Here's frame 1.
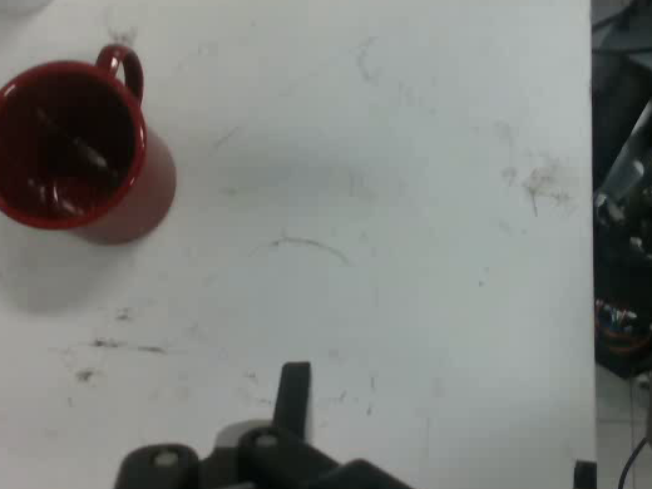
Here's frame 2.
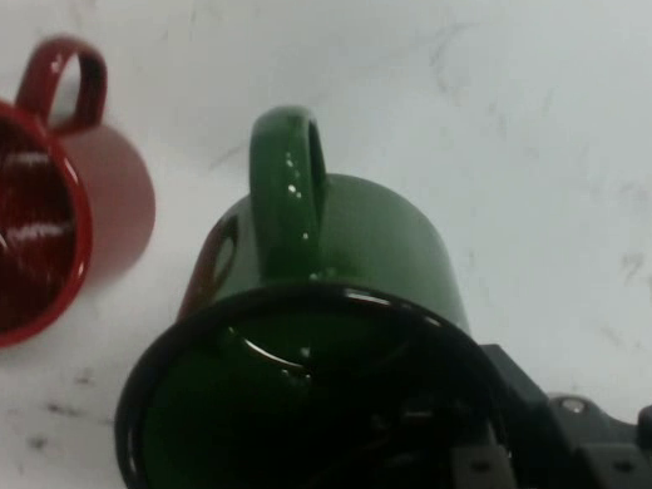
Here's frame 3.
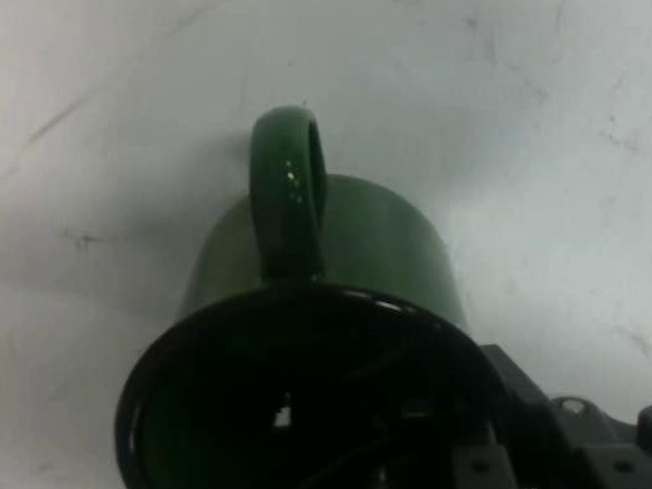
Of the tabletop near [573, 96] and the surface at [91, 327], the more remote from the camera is the surface at [91, 327].
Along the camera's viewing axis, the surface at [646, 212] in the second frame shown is 14.1 in out.
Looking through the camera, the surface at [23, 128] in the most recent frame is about 9.7 in away.
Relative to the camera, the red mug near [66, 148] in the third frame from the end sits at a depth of 20.9 in.
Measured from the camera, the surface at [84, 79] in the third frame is 9.4 in away.
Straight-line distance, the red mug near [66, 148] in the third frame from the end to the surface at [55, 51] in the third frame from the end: 3.1 in.
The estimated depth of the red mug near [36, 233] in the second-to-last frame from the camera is 15.6 in.
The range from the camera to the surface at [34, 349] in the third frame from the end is 20.6 in.
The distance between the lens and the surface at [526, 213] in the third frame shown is 9.8 in.
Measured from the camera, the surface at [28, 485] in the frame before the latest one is 16.7 in away.
